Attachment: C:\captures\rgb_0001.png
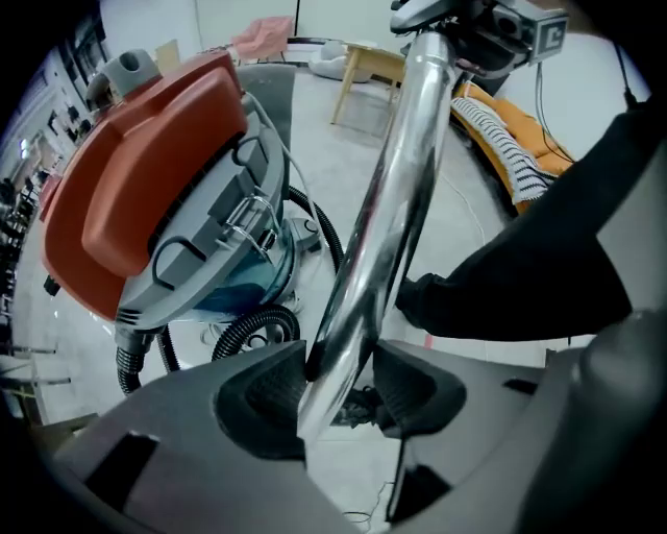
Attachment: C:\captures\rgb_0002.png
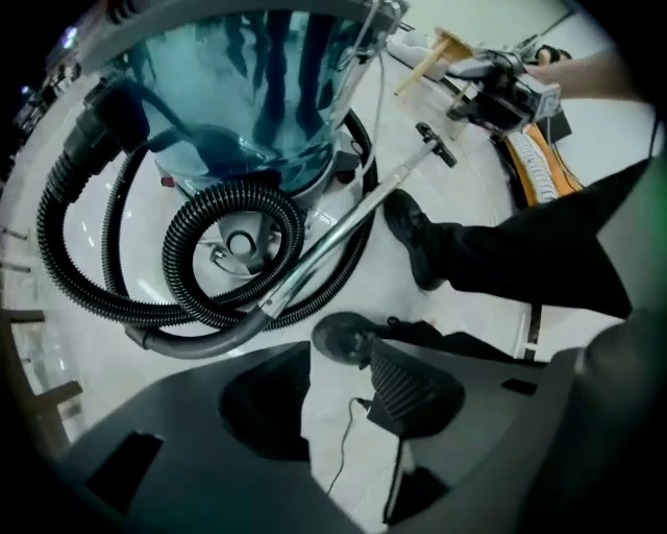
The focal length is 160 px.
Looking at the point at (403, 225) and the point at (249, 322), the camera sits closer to the point at (249, 322).
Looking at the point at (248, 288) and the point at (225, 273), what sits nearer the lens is the point at (248, 288).
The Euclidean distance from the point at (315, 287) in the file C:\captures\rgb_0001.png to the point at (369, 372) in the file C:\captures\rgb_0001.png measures 285 mm.
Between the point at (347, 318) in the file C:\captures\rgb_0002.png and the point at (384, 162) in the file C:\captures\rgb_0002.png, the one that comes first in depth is the point at (347, 318) in the file C:\captures\rgb_0002.png.
